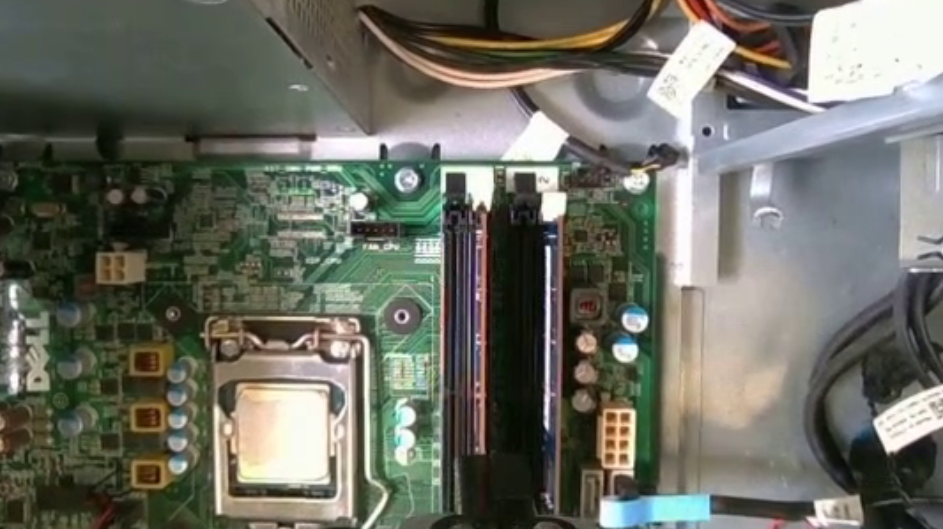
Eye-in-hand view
[request] Let me check the distance from the green motherboard @ 191,347 to the CPU socket @ 289,375.
[reply] 3 cm
[request] Looking at the picture, what's the actual width of the CPU socket @ 289,375?
[reply] 5 cm
